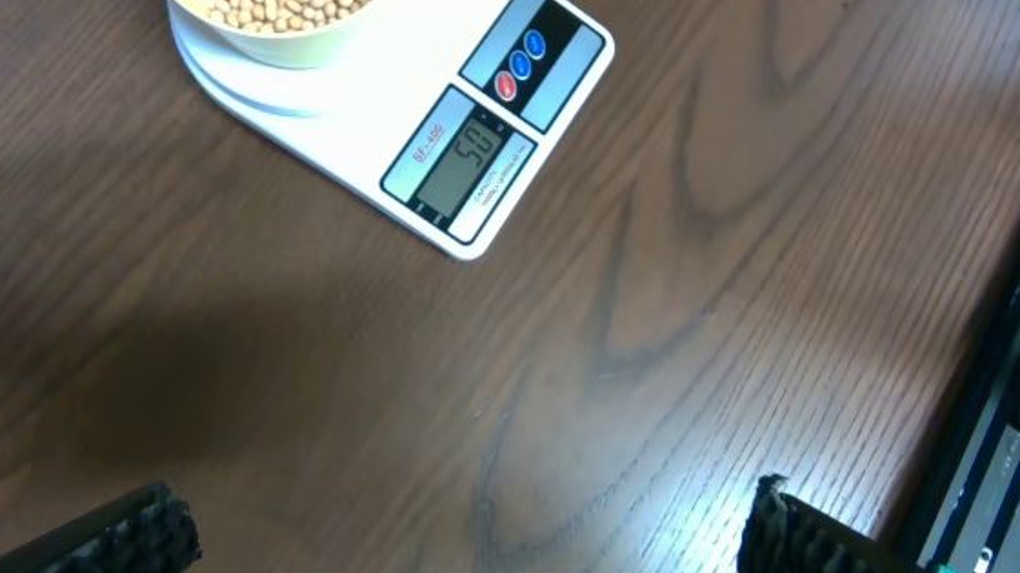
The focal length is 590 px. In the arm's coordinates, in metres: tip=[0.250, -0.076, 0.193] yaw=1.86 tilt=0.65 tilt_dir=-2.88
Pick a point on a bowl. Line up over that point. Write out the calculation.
Bowl: at (277, 53)
Where the gripper would land: (458, 464)
Error right in the picture ≈ -0.085 m
Error up in the picture ≈ 0.181 m
Picture right, in the arm's axes = (cos(yaw), sin(yaw)) = (cos(1.86), sin(1.86)) = (-0.285, 0.958)
Picture up, in the arm's axes = (-sin(yaw), cos(yaw)) = (-0.958, -0.285)
Move = error right × picture right + error up × picture up = -0.085 × (-0.285, 0.958) + 0.181 × (-0.958, -0.285) = (-0.149, -0.133) m
New position = tip + move = (0.250, -0.076) + (-0.149, -0.133) = (0.101, -0.209) m
Distance to move = √((-0.149)² + (-0.133)²) = 0.200 m
Lined up already (within 0.02 m)? 0.200 ≥ 0.02, so no
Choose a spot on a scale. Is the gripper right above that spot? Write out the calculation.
Scale: at (486, 144)
Where the gripper would land: (458, 464)
Error right in the picture ≈ 0.012 m
Error up in the picture ≈ 0.161 m
Picture right, in the arm's axes = (cos(yaw), sin(yaw)) = (cos(1.86), sin(1.86)) = (-0.285, 0.958)
Picture up, in the arm's axes = (-sin(yaw), cos(yaw)) = (-0.958, -0.285)
Move = error right × picture right + error up × picture up = 0.012 × (-0.285, 0.958) + 0.161 × (-0.958, -0.285) = (-0.158, -0.034) m
New position = tip + move = (0.250, -0.076) + (-0.158, -0.034) = (0.092, -0.110) m
Distance to move = √((-0.158)² + (-0.034)²) = 0.162 m
Lined up (within 0.02 m)? 0.162 ≥ 0.02, so no
